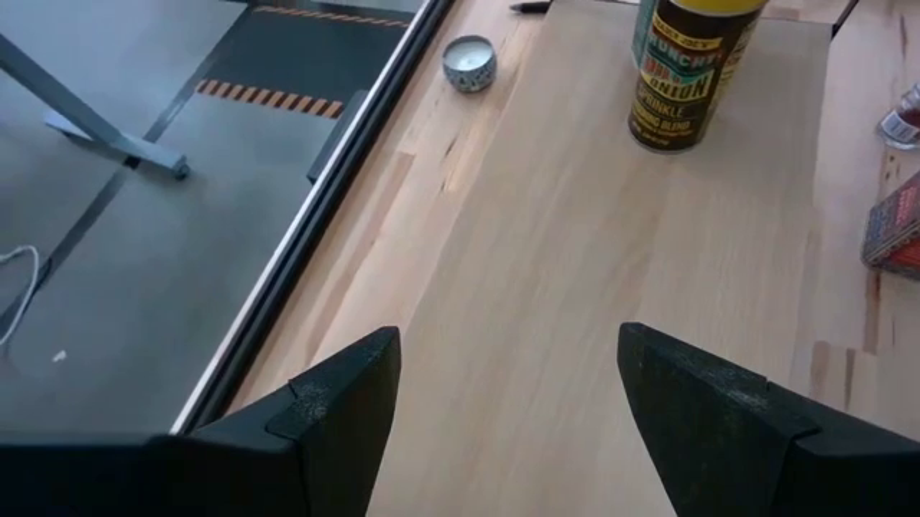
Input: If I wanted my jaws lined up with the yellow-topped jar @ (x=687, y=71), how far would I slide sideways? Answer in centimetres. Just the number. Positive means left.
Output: -10.5
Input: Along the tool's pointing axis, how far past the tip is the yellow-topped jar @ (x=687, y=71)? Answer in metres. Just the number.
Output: 0.162
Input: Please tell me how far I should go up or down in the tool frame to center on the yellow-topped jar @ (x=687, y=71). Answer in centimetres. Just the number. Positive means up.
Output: 6.7
